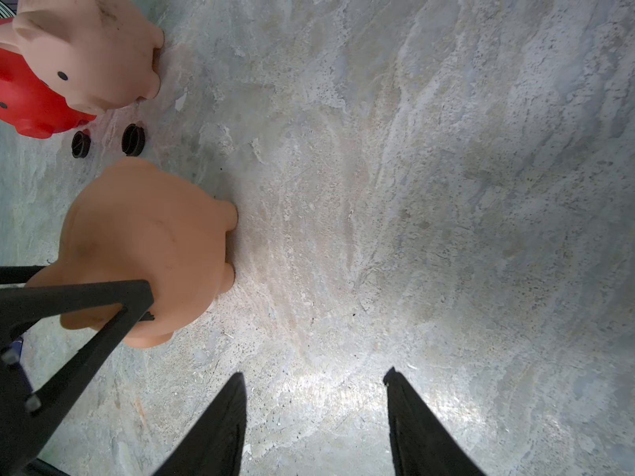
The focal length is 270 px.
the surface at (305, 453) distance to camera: 200 mm
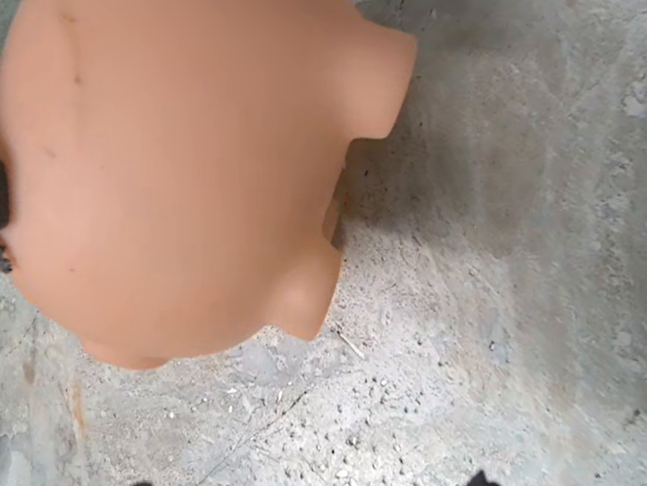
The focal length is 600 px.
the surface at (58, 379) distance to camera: 294 mm
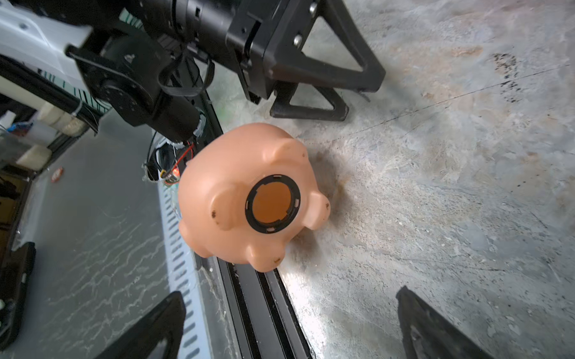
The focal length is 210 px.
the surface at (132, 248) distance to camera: 304 mm
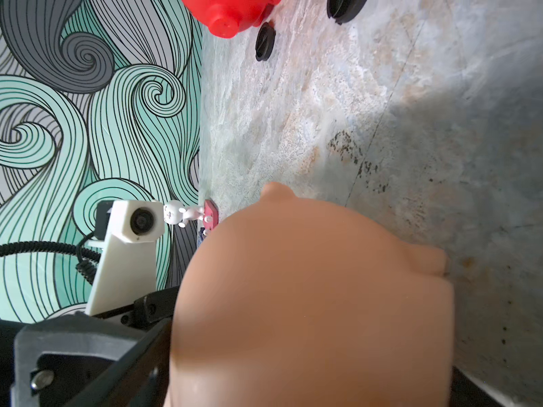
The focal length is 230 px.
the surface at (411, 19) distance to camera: 117 mm
